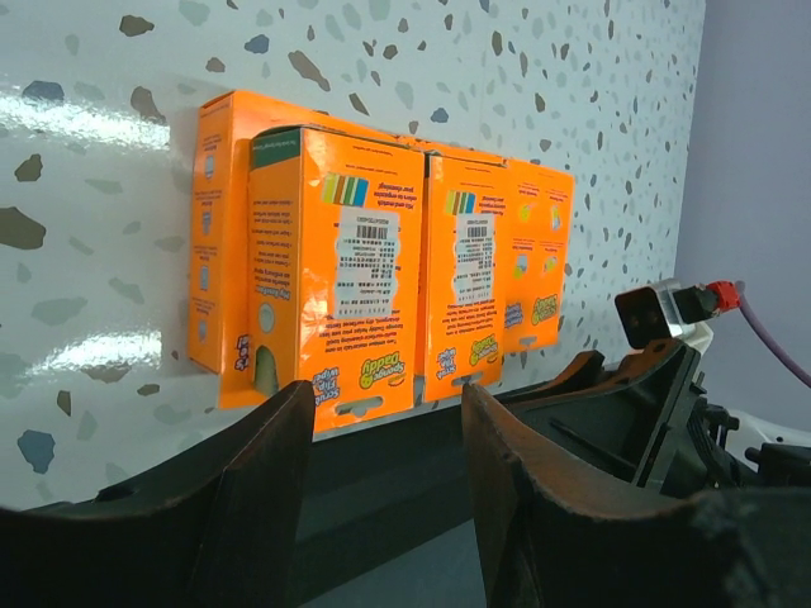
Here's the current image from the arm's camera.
Operator: Can you estimate how long the orange cardboard packet near (336, 196) is?
Robot: roughly 129 millimeters
Operator: how wide would u say the orange cardboard packet near (336, 196) is
Robot: roughly 80 millimeters
